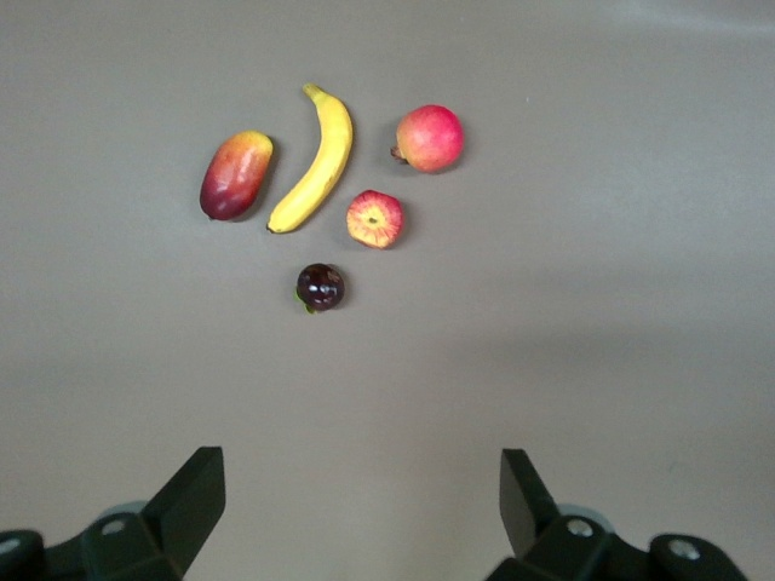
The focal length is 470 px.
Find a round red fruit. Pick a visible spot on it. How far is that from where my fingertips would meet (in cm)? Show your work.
Where the fingertips would meet: at (361, 473), depth: about 16.4 cm
Round red fruit: at (428, 137), depth: about 52.8 cm
Ahead = object depth - fingertip depth = 52.8 - 16.4 = 36.4 cm
Right of the fingertips: about 5.2 cm
Down from the fingertips: about -24.1 cm
Total distance = sqrt(ahead^2 + right^2 + down^2) = sqrt(36.4^2 + 5.2^2 + (-24.1)^2) = 44.0 cm
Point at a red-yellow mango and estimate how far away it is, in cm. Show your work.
Pixel: (234, 174)
Edge pixels: (217, 219), (253, 130)
Apparent size = sqrt((253 - 217)^2 + (219 - 130)^2) = 96 px
Actual size: about 11.7 cm
Depth = focal length * actual size / apparent size = 470 * 11.7 / 96 = 57.3 cm
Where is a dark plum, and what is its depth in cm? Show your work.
Pixel: (321, 286)
Edge pixels: (296, 288), (344, 288)
Apparent size = 344 - 296 = 48 px
Actual size: about 6.0 cm
Depth = focal length * actual size / apparent size = 470 * 6.0 / 48 = 58.8 cm
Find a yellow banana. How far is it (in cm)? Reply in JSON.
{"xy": [316, 160], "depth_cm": 57.4}
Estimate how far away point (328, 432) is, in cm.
65.2
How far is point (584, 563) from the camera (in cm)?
9.2
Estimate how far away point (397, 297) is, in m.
0.625
